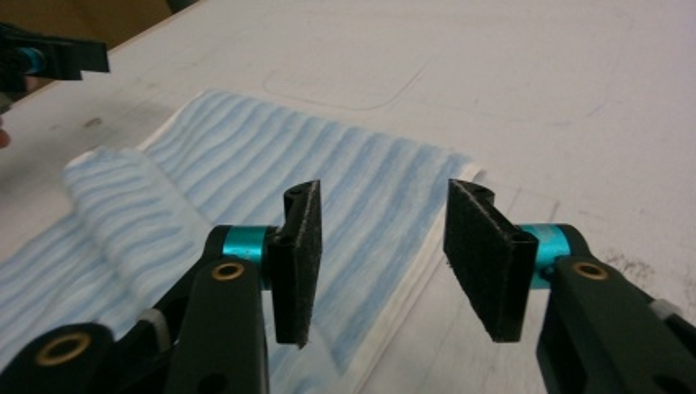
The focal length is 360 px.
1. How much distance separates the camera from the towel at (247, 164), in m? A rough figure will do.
Its depth is about 0.26 meters.
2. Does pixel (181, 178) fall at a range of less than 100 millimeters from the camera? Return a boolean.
false
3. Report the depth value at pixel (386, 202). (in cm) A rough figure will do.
21 centimeters or so.
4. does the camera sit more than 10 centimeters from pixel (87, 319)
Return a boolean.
true
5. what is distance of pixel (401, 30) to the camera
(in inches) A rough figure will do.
Its depth is about 14 inches.
